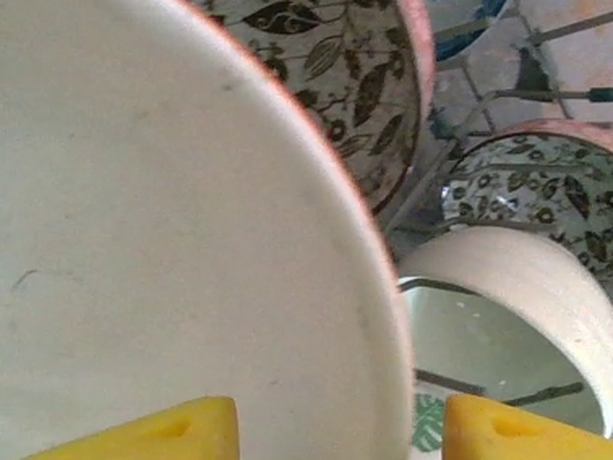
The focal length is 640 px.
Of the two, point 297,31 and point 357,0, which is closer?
point 357,0

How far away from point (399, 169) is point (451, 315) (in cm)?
13.7

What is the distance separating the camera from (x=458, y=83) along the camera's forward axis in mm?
440

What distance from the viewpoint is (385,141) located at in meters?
0.20

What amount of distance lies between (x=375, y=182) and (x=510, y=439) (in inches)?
4.96

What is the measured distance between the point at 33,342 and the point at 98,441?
5.9 centimetres

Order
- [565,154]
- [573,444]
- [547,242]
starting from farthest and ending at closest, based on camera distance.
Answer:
1. [565,154]
2. [547,242]
3. [573,444]

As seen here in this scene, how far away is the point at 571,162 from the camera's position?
0.32 meters

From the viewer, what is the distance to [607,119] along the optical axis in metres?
0.54

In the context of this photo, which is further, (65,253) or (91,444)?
(65,253)

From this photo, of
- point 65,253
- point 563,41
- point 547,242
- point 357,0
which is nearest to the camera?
point 65,253

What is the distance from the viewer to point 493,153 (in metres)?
0.33

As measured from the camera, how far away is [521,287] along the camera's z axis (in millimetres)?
239

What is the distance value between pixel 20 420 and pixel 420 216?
28.3 cm

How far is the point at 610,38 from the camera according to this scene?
540mm

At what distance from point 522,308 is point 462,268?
0.03m

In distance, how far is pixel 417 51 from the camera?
15.1 centimetres

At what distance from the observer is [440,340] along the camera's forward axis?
302 millimetres

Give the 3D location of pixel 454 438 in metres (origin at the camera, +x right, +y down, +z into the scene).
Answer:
(0.020, 0.028, 0.086)

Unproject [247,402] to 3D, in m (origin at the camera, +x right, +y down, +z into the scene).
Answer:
(-0.010, 0.030, 0.115)

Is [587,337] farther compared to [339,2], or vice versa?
[587,337]

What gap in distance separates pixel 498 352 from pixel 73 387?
0.21 meters

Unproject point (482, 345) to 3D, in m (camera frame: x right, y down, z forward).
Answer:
(0.083, 0.054, 0.297)
